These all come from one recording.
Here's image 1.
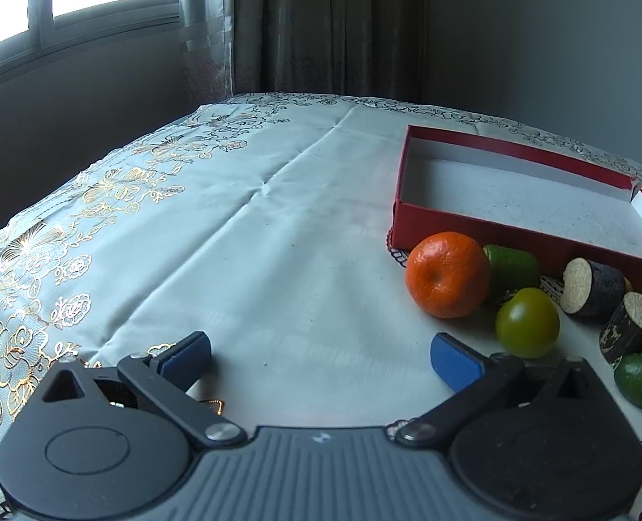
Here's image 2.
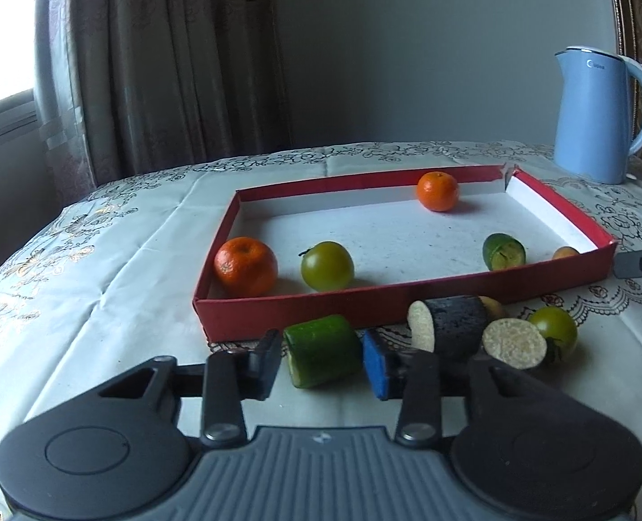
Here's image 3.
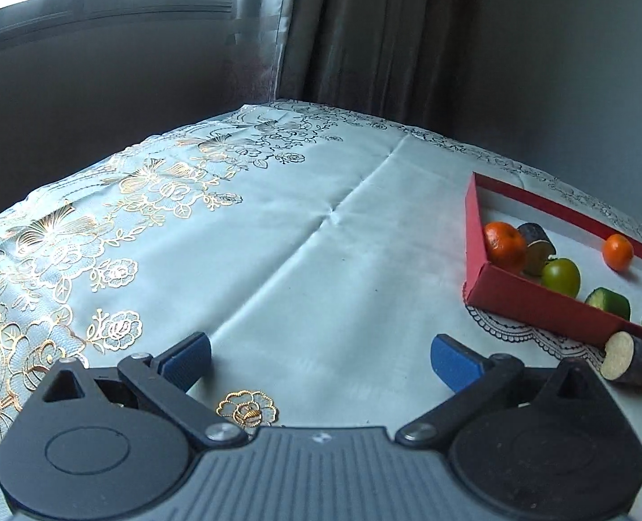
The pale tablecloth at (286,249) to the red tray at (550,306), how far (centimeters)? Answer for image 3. About 18.5 cm, straight-line.
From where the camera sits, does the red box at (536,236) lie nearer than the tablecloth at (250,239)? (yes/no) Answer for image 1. yes
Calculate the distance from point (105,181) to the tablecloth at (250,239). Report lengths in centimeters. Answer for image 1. It's about 22.7 cm.
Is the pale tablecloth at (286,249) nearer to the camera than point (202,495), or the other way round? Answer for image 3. Point (202,495) is closer to the camera.
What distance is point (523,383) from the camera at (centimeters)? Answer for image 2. Approximately 7.3 cm.
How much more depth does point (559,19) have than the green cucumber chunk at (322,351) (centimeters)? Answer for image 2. Roughly 52.1 cm.
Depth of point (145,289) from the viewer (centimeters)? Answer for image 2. It's roughly 25.1 cm from the lens.
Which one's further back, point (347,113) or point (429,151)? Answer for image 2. Point (347,113), it's more distant.
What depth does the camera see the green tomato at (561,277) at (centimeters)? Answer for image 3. The green tomato at (561,277) sits about 20.2 cm away.
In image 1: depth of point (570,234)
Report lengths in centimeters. About 22.9 cm.
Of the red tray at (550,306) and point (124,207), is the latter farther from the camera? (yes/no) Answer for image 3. yes
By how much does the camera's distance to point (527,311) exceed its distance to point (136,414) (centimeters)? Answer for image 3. Depth difference is 13.0 cm.
